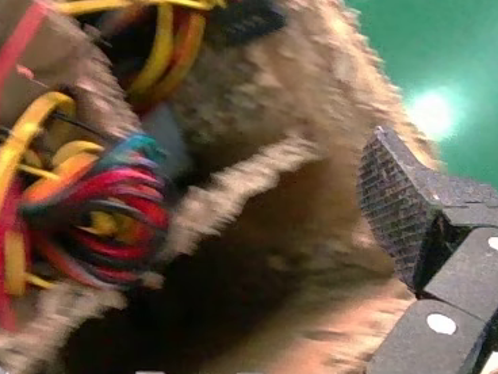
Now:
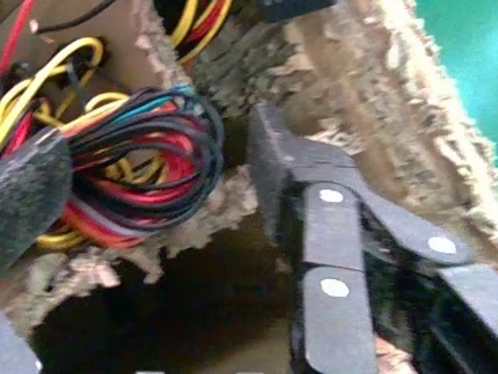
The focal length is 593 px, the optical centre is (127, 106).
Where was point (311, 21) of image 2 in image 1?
[270, 43]
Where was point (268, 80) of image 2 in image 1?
[242, 97]
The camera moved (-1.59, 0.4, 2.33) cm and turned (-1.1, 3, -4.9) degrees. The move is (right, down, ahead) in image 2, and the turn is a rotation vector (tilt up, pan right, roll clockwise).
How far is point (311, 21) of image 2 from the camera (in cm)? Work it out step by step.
Match in image 1: (270, 43)
Lens distortion: small
Corrected for the turn = (270, 43) rotated by (1.1, -3, 4.9) degrees = (243, 43)
Parallax in x = 243 − 311 = -68 px
Pixels from centre = 243 − 127 = 116 px
Depth = (focal length × move right − pixels from centre × move ahead) ÷ parallax = (593 × (-1.59) − 116 × 2.33) ÷ (-68) = (-942.87 − 270.28) ÷ (-68) = -1213.15 ÷ (-68) = 17.8 cm
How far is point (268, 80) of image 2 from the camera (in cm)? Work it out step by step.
Match in image 1: (242, 97)
Lens distortion: small
Corrected for the turn = (242, 97) rotated by (1.1, -3, 4.9) degrees = (211, 94)
Parallax in x = 211 − 268 = -57 px
Pixels from centre = 211 − 127 = 84 px
Depth = (focal length × move right − pixels from centre × move ahead) ÷ parallax = (593 × (-1.59) − 84 × 2.33) ÷ (-57) = (-942.87 − 195.72) ÷ (-57) = -1138.59 ÷ (-57) = 20.0 cm
